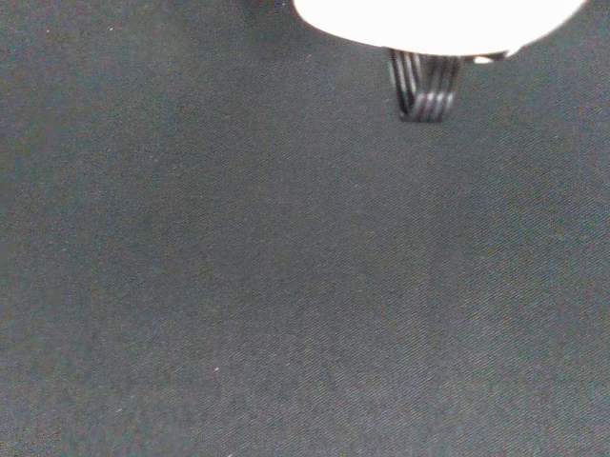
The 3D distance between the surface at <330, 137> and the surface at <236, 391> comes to 10.0 centimetres.
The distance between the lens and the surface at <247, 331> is 21.4 centimetres.
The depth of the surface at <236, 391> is 21.2 centimetres.
